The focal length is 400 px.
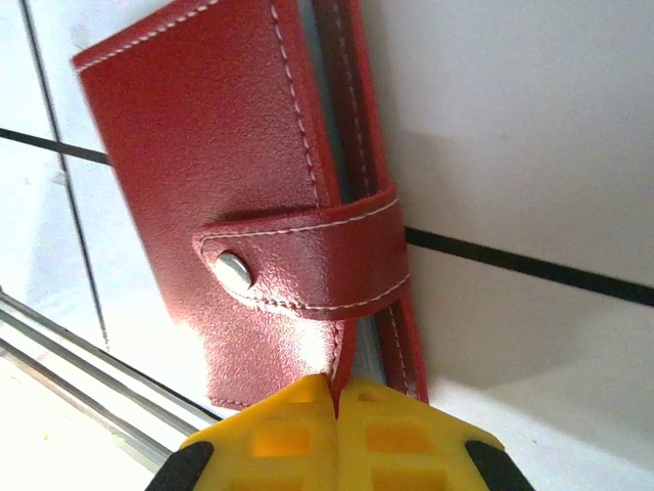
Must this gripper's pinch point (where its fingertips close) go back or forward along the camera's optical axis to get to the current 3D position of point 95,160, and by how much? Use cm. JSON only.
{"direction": "forward", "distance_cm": 4.7}

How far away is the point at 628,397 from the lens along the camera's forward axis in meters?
0.080

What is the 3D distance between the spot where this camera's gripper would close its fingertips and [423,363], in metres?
0.024

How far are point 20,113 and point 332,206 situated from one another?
0.146 m

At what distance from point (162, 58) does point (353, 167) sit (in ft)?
0.154

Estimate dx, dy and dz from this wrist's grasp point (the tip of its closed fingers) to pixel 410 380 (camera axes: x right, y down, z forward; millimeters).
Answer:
(18, -3, 5)

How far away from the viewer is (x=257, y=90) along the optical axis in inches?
3.01

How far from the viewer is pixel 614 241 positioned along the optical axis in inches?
2.80

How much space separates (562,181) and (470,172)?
0.053ft

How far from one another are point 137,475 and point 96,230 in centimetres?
15.9

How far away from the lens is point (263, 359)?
10.6cm

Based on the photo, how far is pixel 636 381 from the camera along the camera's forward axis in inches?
3.06

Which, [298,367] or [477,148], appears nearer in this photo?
[477,148]

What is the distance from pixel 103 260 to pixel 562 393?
0.532 feet

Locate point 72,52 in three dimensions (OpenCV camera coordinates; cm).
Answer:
(-8.0, -6.2, 12.5)

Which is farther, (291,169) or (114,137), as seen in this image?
(114,137)

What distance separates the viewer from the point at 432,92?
0.253ft

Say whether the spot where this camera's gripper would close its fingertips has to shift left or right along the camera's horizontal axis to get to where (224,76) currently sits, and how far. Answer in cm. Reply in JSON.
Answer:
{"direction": "left", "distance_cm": 2.2}

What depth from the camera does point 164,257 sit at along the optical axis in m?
0.113

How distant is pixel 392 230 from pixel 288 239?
0.067ft

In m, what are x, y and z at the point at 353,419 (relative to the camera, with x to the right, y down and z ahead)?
(0.005, 0.030, 0.070)

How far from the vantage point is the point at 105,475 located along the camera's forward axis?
0.861 feet

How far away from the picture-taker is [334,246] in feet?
0.246

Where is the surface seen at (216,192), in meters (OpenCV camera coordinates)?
(-0.025, -0.013, 0.092)
